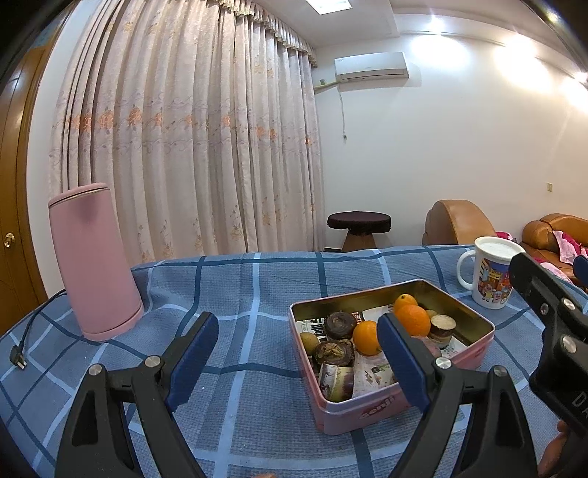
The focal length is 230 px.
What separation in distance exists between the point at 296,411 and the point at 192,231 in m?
1.204

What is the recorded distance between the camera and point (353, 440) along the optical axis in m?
0.129

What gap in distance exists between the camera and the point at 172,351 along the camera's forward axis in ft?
0.247

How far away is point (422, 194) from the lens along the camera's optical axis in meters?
2.100

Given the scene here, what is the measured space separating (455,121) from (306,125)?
1.635 metres

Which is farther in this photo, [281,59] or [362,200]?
[362,200]

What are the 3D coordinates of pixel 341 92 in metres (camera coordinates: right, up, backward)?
(0.530, 1.874, -2.115)

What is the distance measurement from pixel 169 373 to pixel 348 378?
0.474ft

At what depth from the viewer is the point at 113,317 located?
250mm

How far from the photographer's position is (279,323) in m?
0.297

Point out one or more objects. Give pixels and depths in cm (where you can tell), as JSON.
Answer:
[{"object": "pink tin", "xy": [371, 408], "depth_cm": 13.0}, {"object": "tall pink kettle", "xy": [94, 261]}, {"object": "white lidded mug", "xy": [491, 279]}]

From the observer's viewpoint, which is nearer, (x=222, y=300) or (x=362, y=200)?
(x=222, y=300)

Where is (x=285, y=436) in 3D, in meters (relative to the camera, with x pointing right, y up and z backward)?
(-0.008, -0.145, -0.136)

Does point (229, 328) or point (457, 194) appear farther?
point (457, 194)

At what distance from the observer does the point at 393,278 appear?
0.344 m

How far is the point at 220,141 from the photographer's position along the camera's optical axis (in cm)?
121.7

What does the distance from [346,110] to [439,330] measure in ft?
8.697

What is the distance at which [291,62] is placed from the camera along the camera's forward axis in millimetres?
1749
